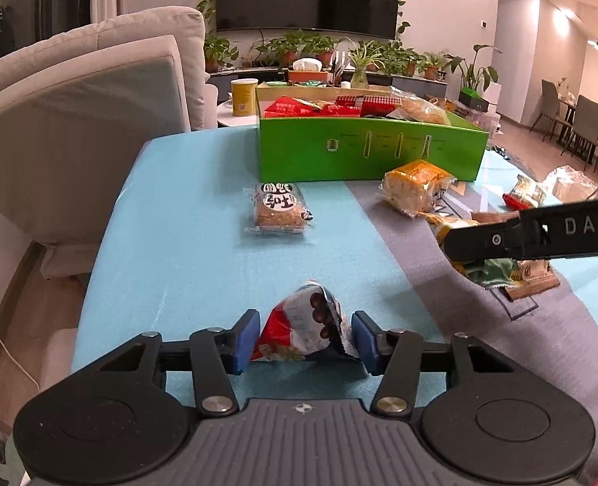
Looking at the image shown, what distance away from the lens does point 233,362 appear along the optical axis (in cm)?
9.6

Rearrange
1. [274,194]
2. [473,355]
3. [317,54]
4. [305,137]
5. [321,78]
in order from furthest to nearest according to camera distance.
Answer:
[317,54] → [321,78] → [305,137] → [274,194] → [473,355]

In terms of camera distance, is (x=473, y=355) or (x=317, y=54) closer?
(x=473, y=355)

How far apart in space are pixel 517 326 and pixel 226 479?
20.4 centimetres

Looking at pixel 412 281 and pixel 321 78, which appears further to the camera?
pixel 321 78

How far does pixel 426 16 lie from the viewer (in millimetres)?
2081

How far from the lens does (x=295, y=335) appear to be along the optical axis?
0.131 m

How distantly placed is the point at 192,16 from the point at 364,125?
40.2 centimetres

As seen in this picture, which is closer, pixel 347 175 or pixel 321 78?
pixel 347 175

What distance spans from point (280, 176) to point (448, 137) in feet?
0.639

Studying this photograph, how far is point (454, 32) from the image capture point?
2225mm

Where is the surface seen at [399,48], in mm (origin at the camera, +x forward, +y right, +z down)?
(2215, 915, -1797)

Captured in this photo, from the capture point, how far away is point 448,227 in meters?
0.157

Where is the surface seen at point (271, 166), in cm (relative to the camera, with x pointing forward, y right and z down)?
(28.8, -2.7, -7.5)

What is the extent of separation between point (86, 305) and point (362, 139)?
11.11 inches

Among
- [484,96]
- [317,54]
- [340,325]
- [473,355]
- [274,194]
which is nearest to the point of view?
[473,355]

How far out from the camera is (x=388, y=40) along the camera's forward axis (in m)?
2.207

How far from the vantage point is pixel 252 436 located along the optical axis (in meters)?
0.050

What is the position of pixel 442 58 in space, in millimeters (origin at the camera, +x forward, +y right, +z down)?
(2340, 1444, -1881)

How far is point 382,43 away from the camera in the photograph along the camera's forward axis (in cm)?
221.1

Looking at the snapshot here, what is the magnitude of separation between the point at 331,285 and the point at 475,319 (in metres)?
0.101

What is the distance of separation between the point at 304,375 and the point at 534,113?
194.38 inches

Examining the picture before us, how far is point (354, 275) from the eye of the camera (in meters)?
0.201
